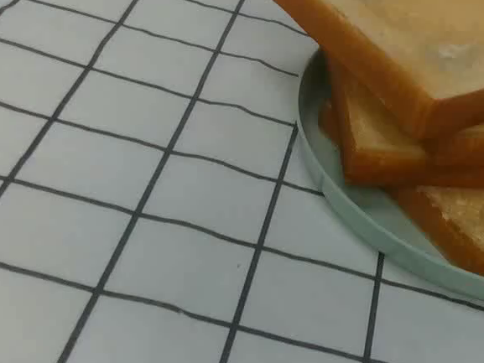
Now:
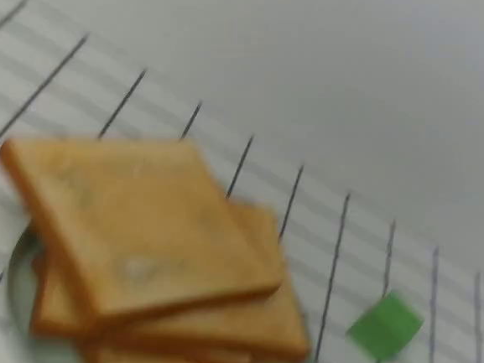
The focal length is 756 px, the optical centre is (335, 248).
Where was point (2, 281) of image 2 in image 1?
[297, 140]
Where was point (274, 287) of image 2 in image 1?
out of view
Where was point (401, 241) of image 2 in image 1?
out of view
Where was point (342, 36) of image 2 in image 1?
out of view
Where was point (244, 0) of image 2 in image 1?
out of view
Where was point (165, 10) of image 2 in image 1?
out of view
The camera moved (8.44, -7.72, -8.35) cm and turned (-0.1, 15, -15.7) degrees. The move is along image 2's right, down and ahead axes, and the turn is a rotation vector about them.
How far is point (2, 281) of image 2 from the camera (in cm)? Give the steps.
In image 1: (297, 140)
Lens distortion: small
Corrected for the turn = (297, 140) rotated by (0.1, -15, 15.7) degrees = (127, 100)
Parallax in y = 100 - 281 = -181 px
Pixels from centre = 100 - 248 = -148 px
Depth = (focal length × move down - pixels from centre × move ahead) / parallax = (756 × (-7.72) - (-148) × (-8.35)) / (-181) = (-5836.32 - 1235.8) / (-181) = -7072.12 / (-181) = 39.1 cm
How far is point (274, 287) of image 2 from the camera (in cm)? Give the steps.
In image 1: out of view, so can't triangulate
Depth ≈ 42.2 cm
